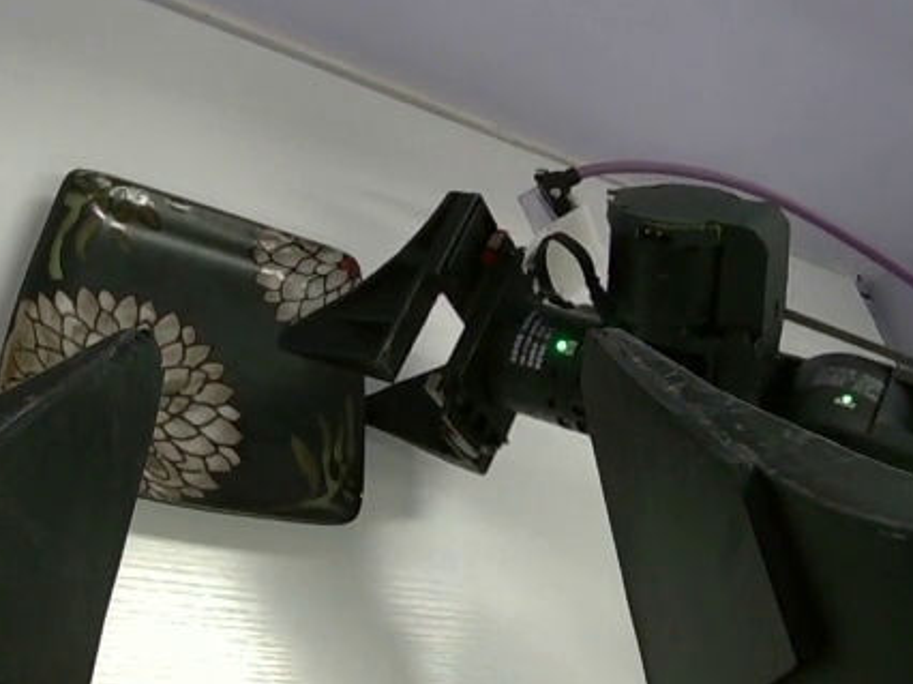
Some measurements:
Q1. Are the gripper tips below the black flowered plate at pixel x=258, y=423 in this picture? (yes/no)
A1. no

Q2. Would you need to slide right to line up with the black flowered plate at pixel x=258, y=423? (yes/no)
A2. no

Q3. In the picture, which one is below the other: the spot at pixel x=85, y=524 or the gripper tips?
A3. the spot at pixel x=85, y=524

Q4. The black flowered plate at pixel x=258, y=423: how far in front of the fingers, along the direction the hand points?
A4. 5.0 in

